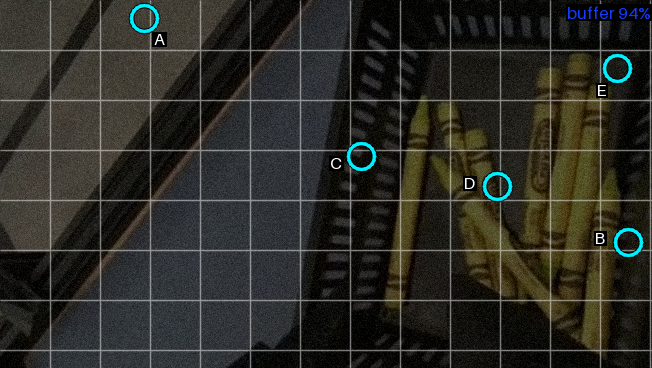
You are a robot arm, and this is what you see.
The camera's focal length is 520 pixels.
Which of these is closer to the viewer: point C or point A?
point C
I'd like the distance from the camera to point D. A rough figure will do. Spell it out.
two hundred nine millimetres
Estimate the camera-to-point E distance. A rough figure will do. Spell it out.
one hundred ninety-four millimetres
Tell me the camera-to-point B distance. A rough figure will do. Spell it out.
one hundred seventy millimetres
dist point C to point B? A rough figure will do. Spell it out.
ninety-eight millimetres
